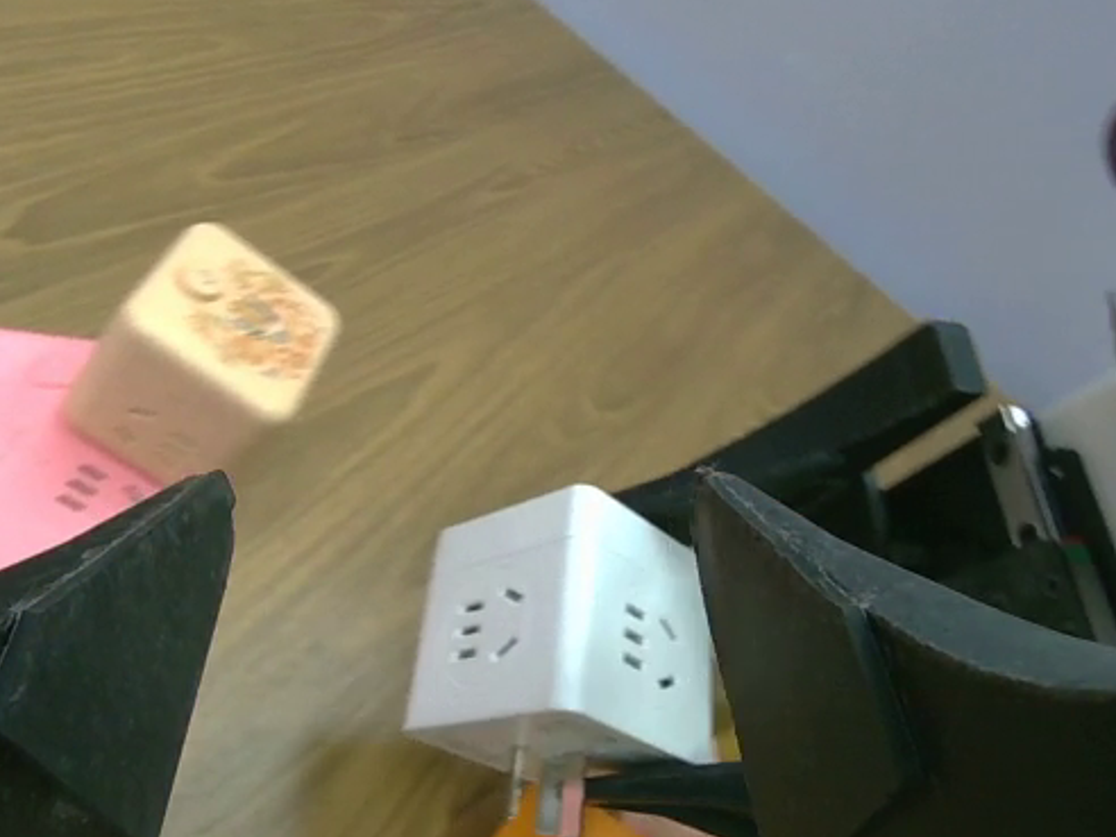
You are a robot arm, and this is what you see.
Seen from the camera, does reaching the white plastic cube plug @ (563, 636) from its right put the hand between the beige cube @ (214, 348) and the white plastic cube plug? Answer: no
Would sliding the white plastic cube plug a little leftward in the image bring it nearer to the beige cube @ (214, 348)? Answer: yes
